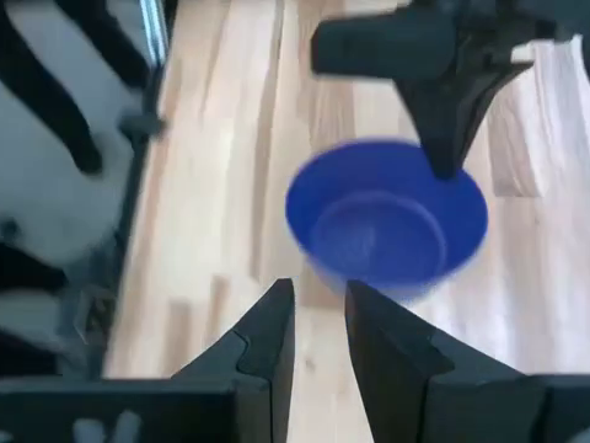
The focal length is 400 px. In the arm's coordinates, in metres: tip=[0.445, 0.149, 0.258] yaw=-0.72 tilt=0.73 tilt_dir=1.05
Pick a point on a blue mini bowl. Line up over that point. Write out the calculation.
Blue mini bowl: pixel (386, 222)
Going straight down, the gripper lands at: (345, 346)
Error right in the image ≈ 0.034 m
Error up in the image ≈ 0.075 m
Image right, in the arm's axes = (cos(yaw), sin(yaw)) = (cos(-0.72), sin(-0.72)) = (0.752, -0.659)
Image up, in the arm's axes = (-sin(yaw), cos(yaw)) = (0.659, 0.752)
Move = error right * image right + error up * image up = 0.034 * (0.752, -0.659) + 0.075 * (0.659, 0.752) = (0.075, 0.034) m
Target = tip + move = (0.445, 0.149) + (0.075, 0.034) = (0.520, 0.183) m
Length of the move = sqrt(0.075^2 + 0.034^2) = 0.082 m
Lined up before moving (within 0.02 m)? 0.082 >= 0.02, so no
